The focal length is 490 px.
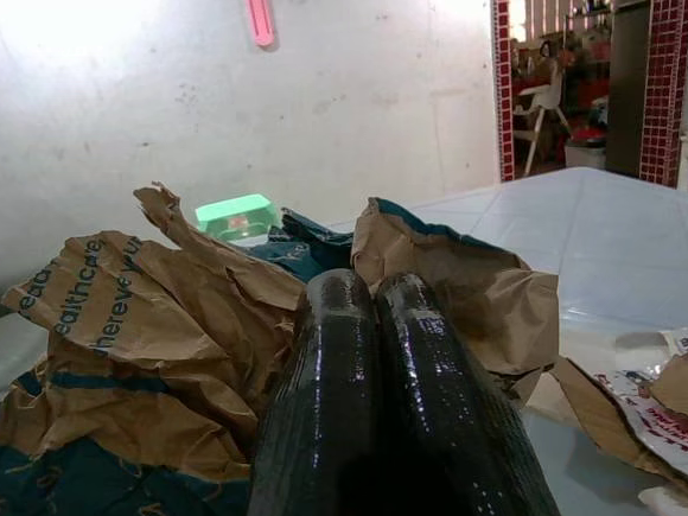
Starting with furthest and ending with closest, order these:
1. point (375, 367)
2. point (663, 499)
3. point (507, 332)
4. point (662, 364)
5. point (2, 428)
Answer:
point (662, 364)
point (663, 499)
point (507, 332)
point (2, 428)
point (375, 367)

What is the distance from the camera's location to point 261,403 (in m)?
0.096

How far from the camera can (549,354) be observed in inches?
4.23

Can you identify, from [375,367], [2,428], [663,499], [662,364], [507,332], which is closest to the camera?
[375,367]

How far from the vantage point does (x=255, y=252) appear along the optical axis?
0.159 metres

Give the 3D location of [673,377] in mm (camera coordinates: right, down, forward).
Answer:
(184, 67, 275)

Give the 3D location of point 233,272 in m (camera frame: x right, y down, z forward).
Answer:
(-0.027, 0.003, 0.116)

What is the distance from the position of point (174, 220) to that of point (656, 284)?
1.343 feet

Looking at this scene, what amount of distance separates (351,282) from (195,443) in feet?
0.135

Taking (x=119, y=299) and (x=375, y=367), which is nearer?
(x=375, y=367)

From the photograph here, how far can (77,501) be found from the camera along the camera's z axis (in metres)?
0.083

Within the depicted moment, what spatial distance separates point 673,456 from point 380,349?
0.215m

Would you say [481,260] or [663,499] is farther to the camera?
[663,499]

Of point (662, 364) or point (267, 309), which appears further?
point (662, 364)

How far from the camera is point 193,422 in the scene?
0.294 feet

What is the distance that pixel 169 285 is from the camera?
106 mm

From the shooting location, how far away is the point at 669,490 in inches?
8.29

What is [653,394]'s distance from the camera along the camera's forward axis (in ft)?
0.868

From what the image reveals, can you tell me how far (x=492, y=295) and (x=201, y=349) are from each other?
7.1 centimetres

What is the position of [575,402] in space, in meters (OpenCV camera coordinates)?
(0.116, 0.073, 0.244)

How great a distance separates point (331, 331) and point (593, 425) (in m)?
0.216

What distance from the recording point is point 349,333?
0.070 metres

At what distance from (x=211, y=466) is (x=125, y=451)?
0.051ft
